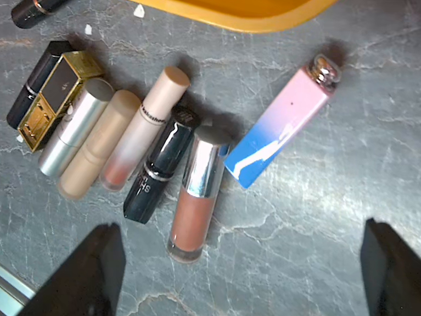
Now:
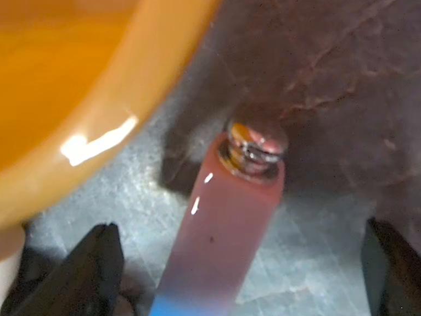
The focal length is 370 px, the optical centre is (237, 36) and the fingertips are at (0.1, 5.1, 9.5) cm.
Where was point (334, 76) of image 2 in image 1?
[374, 56]
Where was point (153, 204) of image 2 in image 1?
[259, 90]
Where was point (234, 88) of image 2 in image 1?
[322, 45]
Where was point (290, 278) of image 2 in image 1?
[317, 154]
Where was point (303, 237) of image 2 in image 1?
[331, 133]
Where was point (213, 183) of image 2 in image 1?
[302, 79]
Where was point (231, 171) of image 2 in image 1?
[312, 77]
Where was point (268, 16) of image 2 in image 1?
[352, 16]
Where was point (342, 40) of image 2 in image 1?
[384, 40]
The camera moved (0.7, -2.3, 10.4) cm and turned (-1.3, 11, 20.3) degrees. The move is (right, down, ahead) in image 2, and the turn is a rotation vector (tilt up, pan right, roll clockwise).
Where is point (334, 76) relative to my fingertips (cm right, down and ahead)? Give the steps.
In image 1: (374, 56)
Lens distortion: small
Corrected for the turn = (374, 56) rotated by (1.3, -11, -20.3) degrees = (296, 13)
Shift in y = 13 − 76 = -63 px
Pixels from centre = 13 − 36 = -23 px
Depth = (focal length × move down − pixels from centre × move ahead) ÷ shift = (370 × (-2.3) − (-23) × 10.4) ÷ (-63) = (-851 − (-239.2)) ÷ (-63) = -611.8 ÷ (-63) = 9.7 cm
Right of the camera = (x − centre x) × depth ÷ focal length = (334 − 237) × 9.7 ÷ 370 = 2.5 cm
Down from the camera = (y − centre y) × depth ÷ focal length = (76 − 36) × 9.7 ÷ 370 = 1.0 cm
Offset = (right, down, depth) − fingertips = (2.5, 1.0, 9.7) − (0.1, 5.1, 9.5) = (2.4, -4.1, 0.2) cm
Between the fingers? no
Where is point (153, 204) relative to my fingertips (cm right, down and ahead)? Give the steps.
In image 1: (259, 90)
Lens distortion: small
Corrected for the turn = (259, 90) rotated by (1.3, -11, -20.3) degrees = (205, 83)
Shift in y = 83 − 204 = -121 px
Pixels from centre = 83 − 36 = 47 px
Depth = (focal length × move down − pixels from centre × move ahead) ÷ shift = (370 × (-2.3) − 47 × 10.4) ÷ (-121) = (-851 − 488.8) ÷ (-121) = -1339.8 ÷ (-121) = 11.1 cm
Right of the camera ≈ -2.5 cm
Down from the camera ≈ 4.7 cm
Offset = (right, down, depth) − fingertips = (-2.5, 4.7, 11.1) − (0.1, 5.1, 9.5) = (-2.6, -0.4, 1.6) cm
Between the fingers? no
